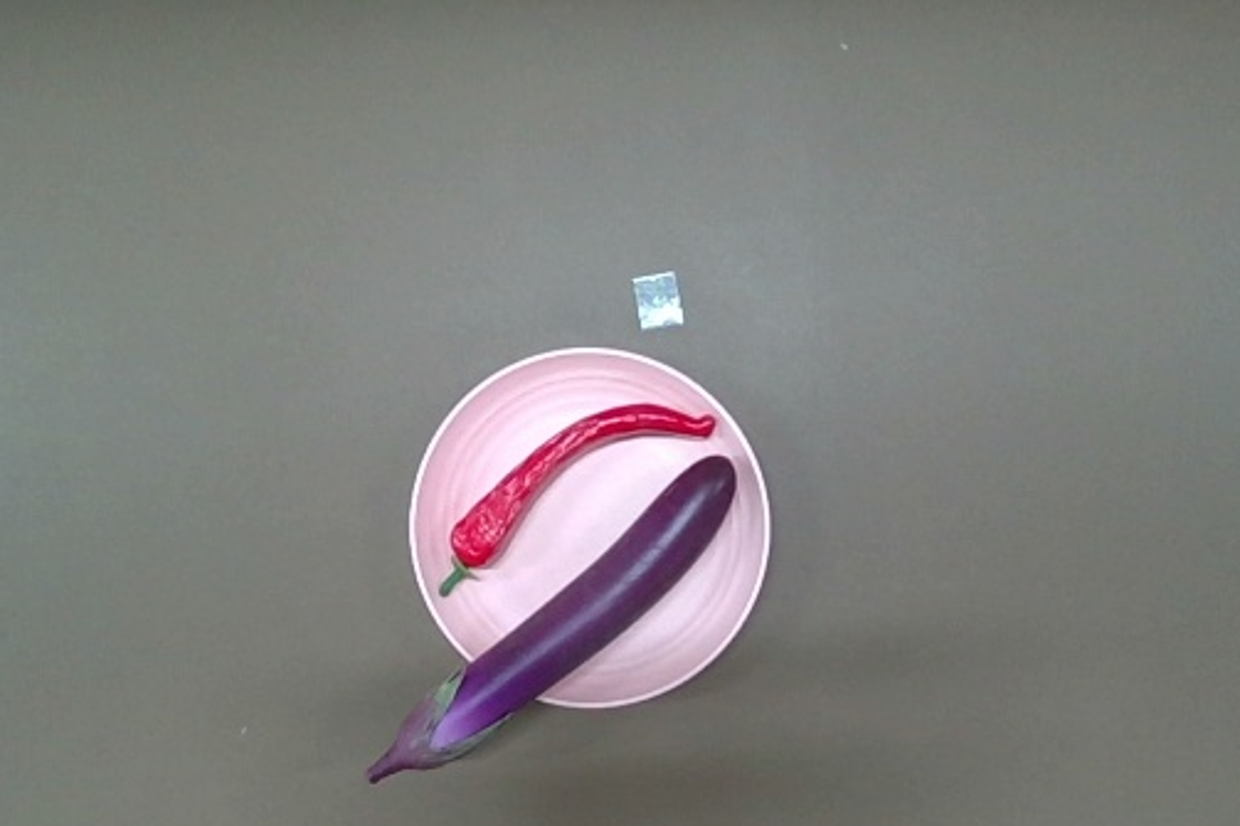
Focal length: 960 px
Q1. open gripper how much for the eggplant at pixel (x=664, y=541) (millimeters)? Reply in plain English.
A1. The width across the eggplant at pixel (x=664, y=541) works out to 35 mm.

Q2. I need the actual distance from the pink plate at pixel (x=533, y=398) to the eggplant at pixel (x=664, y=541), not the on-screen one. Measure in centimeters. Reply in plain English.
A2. The 3D distance between the pink plate at pixel (x=533, y=398) and the eggplant at pixel (x=664, y=541) comes to 11.2 cm.

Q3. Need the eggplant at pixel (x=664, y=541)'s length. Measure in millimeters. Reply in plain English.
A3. In the real world, the longest dimension of the eggplant at pixel (x=664, y=541) is about 230 mm.

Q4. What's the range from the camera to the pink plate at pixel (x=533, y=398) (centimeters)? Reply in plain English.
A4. From the viewpoint of this photo, the pink plate at pixel (x=533, y=398) is 53.1 cm away.

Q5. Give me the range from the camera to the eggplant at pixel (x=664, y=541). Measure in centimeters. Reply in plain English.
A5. The z-distance from the camera to the eggplant at pixel (x=664, y=541) is 49.2 cm.

